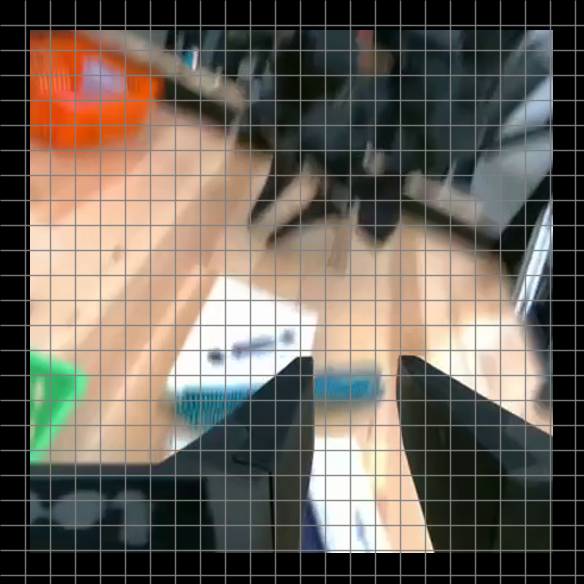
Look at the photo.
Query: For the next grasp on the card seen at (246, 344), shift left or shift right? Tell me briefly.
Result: Left, as far as I can tell.
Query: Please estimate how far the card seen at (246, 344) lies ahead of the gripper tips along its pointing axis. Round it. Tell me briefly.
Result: Approximately 0.21 metres.
